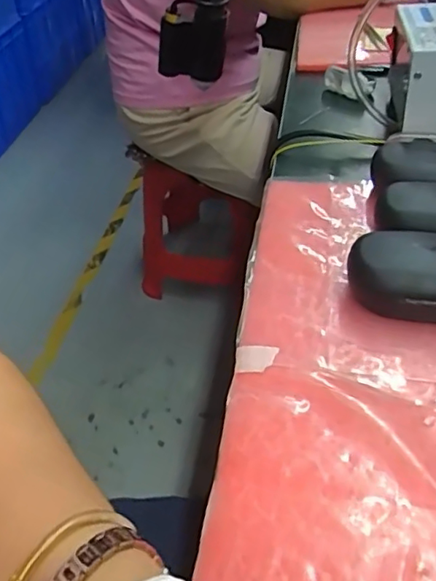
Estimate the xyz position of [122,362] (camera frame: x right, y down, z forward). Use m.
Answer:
(-0.229, 0.169, 1.369)

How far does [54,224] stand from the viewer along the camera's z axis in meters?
2.219

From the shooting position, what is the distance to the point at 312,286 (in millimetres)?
366

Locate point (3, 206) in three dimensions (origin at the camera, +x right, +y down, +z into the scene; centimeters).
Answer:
(-85.3, -33.4, 217.8)

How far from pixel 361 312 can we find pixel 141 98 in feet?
2.606

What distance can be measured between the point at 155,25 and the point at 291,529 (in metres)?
0.874

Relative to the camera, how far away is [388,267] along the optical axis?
330 mm

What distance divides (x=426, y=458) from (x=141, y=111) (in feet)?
2.908

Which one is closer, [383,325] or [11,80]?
[383,325]

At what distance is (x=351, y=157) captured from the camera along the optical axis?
506 mm

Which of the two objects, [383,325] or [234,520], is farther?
[383,325]

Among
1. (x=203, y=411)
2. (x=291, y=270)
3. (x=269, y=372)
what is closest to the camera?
(x=269, y=372)

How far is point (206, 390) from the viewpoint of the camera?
117.6cm

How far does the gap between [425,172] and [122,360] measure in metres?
1.078

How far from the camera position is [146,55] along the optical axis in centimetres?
97.3

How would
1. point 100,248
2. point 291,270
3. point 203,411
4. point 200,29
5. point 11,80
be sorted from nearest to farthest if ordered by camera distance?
point 291,270
point 200,29
point 203,411
point 100,248
point 11,80

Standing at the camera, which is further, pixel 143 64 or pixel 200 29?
pixel 143 64

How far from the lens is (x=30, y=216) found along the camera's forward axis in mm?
2214

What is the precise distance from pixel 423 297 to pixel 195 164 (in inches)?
31.44

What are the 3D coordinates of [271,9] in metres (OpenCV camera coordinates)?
(0.081, -0.420, 0.802)

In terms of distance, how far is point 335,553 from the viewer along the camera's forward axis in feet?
0.817

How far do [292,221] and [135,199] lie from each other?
4.737 ft

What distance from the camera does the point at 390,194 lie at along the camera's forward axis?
387 millimetres
